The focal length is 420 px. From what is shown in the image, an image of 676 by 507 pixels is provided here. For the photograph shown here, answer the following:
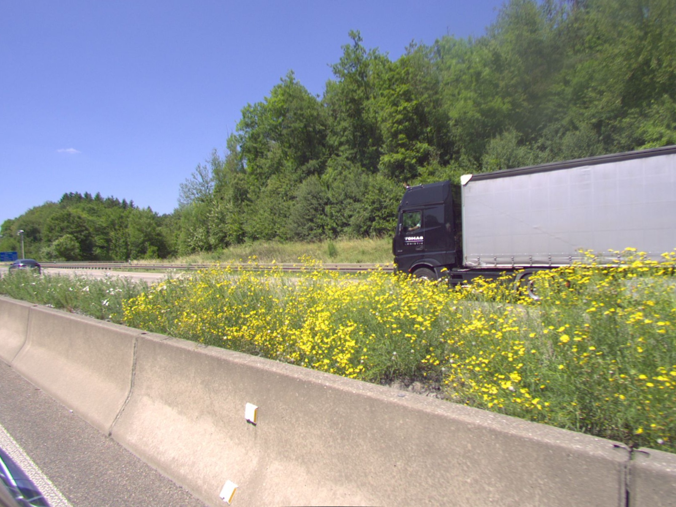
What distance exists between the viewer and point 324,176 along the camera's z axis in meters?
43.4

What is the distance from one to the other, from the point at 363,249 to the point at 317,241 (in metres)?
7.24

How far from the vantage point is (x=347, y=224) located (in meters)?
36.8

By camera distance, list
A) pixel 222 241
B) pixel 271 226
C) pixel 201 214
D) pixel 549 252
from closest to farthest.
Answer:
1. pixel 549 252
2. pixel 271 226
3. pixel 222 241
4. pixel 201 214

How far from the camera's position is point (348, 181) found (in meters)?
37.7

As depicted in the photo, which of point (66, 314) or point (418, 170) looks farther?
point (418, 170)

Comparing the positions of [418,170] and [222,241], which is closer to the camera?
[418,170]

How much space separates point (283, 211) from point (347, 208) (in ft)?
27.7

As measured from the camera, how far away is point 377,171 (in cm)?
4139

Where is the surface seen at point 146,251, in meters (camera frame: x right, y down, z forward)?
(-31.80, -0.34, 69.65)

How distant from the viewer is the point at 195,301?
14.8 m

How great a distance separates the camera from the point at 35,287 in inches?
342

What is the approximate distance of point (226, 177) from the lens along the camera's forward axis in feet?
195

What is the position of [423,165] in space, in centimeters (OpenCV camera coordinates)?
(670, -672, 3312)

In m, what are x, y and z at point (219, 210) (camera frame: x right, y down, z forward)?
(-13.64, -4.84, 48.49)

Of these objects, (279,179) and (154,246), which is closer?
(279,179)

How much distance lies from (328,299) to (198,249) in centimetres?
4836

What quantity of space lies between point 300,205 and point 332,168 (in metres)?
6.53

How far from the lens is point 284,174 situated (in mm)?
44716

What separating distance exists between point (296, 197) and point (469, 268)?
1223 inches

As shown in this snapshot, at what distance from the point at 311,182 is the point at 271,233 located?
21.7 ft

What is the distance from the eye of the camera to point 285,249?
37349 mm

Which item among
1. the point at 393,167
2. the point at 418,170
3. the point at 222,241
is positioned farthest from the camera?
the point at 222,241
